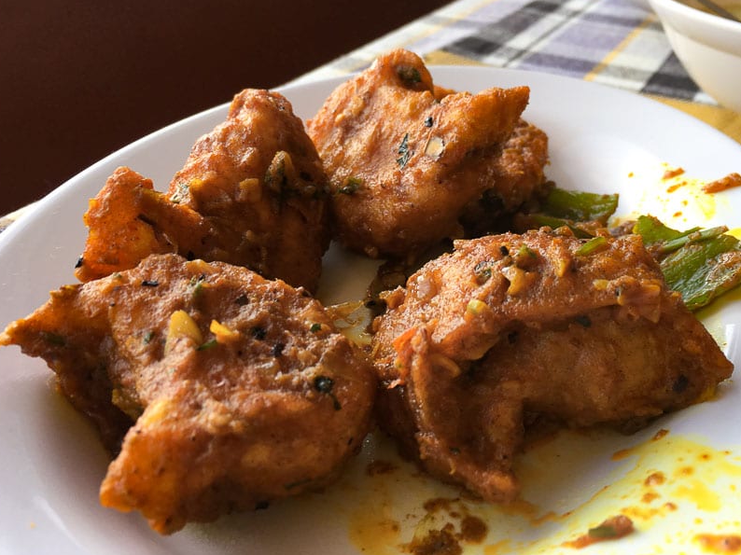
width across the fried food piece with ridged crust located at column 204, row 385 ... 5.8 centimeters
